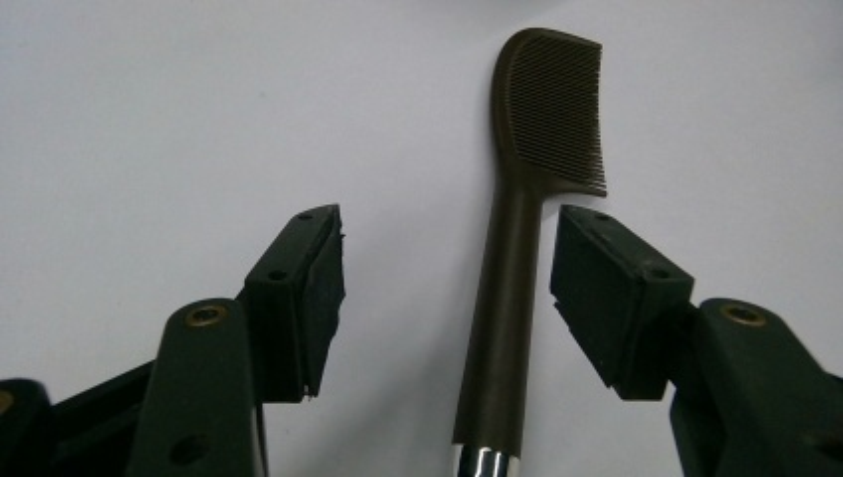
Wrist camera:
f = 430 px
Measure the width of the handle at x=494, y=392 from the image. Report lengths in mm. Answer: 18 millimetres.
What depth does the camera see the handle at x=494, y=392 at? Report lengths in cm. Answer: 12.1 centimetres.
